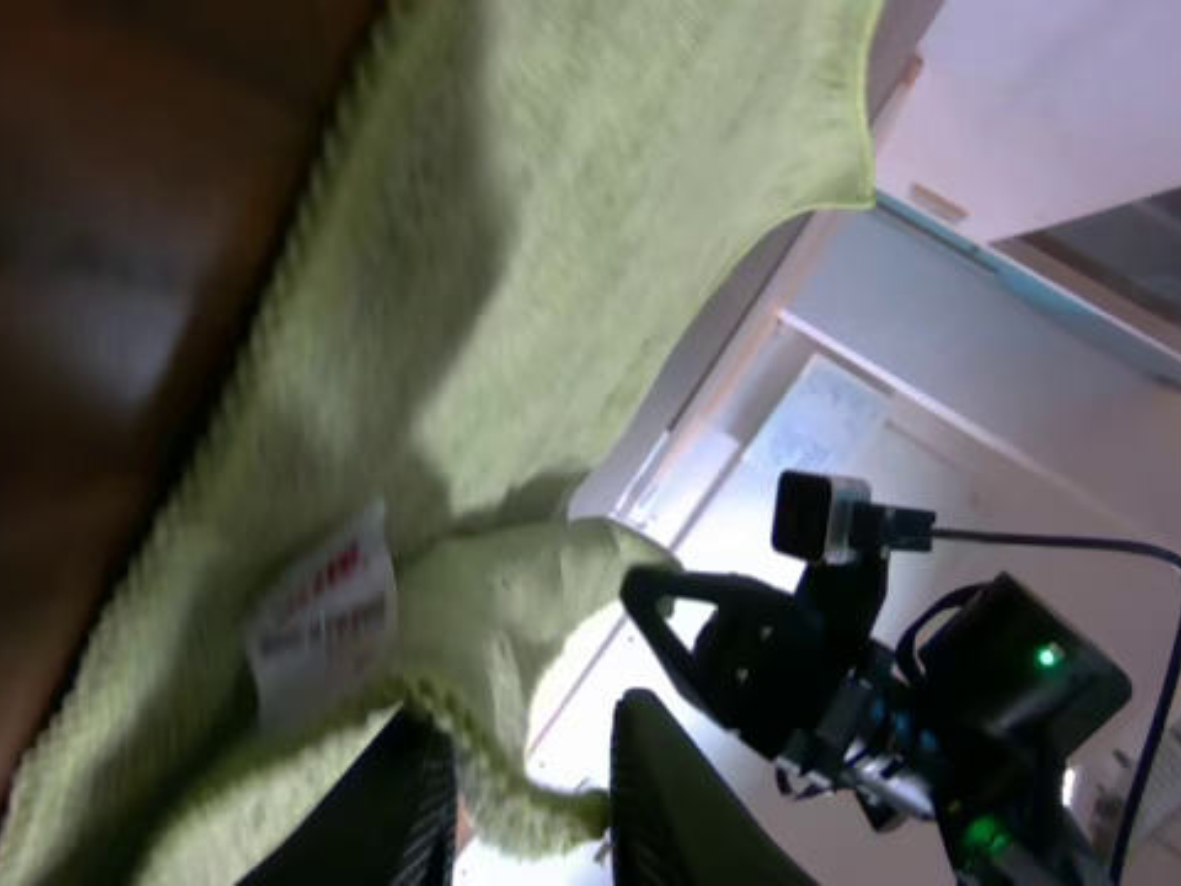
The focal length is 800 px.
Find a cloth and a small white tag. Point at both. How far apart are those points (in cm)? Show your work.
Cloth: pixel (579, 143), depth ≈ 10.8 cm
Small white tag: pixel (321, 626), depth ≈ 10.2 cm
Difference in the image plane ≈ 7.2 cm
Depth difference = 10.8 - 10.2 = 0.6 cm
Total distance = √(difference in the image plane² + depth difference²) = √(7.2² + 0.6²) = 7.2 cm
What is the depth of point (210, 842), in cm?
10.5
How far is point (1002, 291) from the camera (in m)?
2.90
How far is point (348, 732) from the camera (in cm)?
9.6
